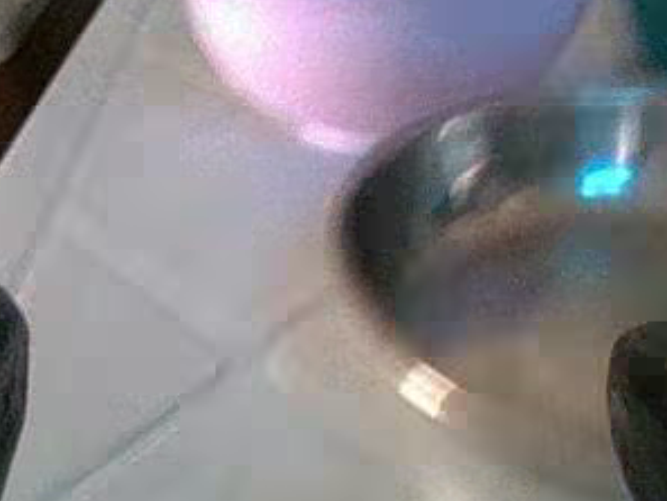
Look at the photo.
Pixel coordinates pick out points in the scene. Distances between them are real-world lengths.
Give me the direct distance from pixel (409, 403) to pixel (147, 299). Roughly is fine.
3 inches
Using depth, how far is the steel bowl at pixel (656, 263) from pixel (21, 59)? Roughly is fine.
15 inches
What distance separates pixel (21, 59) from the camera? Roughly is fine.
19 inches
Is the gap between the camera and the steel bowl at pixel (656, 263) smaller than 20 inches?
yes
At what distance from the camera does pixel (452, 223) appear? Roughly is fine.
10 inches
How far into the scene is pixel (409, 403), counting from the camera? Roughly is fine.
8 inches
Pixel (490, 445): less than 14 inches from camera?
yes
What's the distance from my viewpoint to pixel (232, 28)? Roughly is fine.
11 inches
